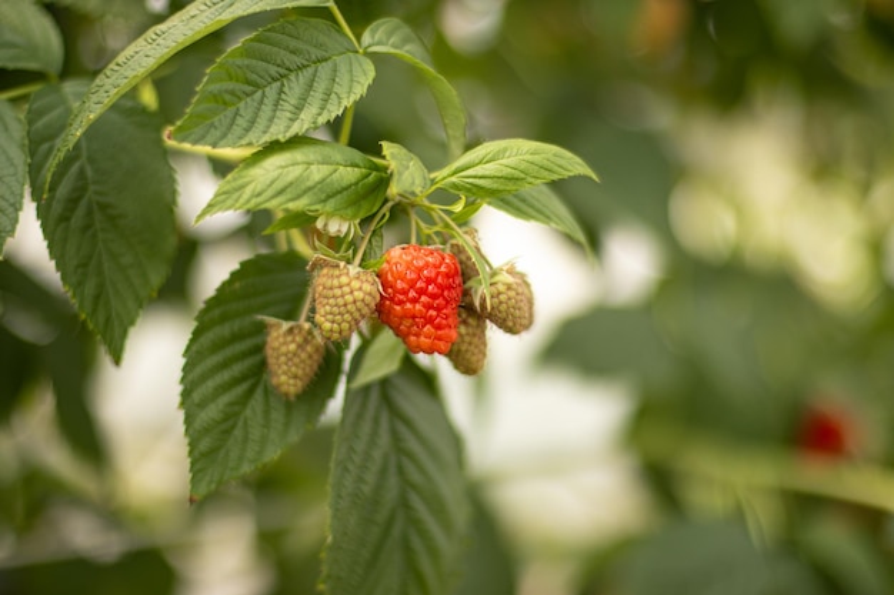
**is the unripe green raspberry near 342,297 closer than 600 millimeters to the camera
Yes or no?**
Yes.

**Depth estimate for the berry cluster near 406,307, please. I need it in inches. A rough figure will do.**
About 12 inches.

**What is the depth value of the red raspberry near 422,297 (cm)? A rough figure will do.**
About 30 centimeters.

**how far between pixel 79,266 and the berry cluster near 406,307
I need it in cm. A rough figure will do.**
About 8 centimeters.

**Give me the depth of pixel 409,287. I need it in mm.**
About 299 millimeters.

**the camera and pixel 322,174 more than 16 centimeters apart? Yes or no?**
Yes.

